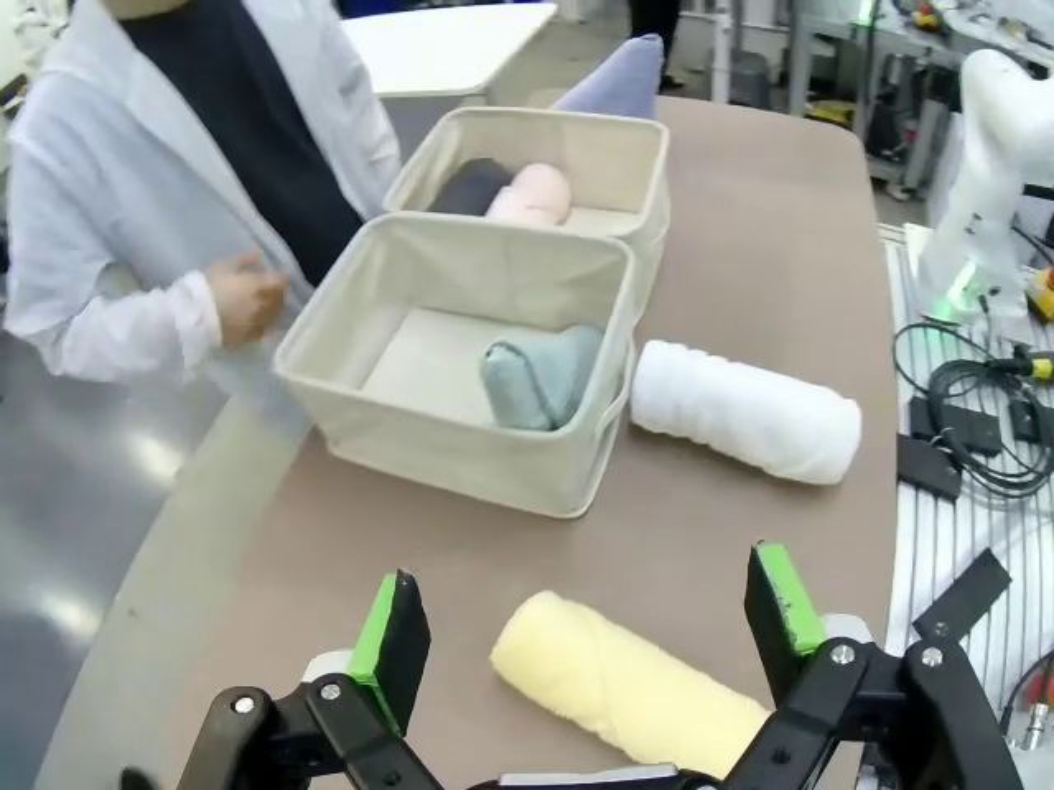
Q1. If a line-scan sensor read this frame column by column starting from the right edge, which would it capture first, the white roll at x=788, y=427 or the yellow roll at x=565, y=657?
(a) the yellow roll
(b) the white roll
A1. (b) the white roll

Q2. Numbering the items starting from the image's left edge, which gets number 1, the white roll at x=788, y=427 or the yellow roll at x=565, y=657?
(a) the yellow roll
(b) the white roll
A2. (a) the yellow roll

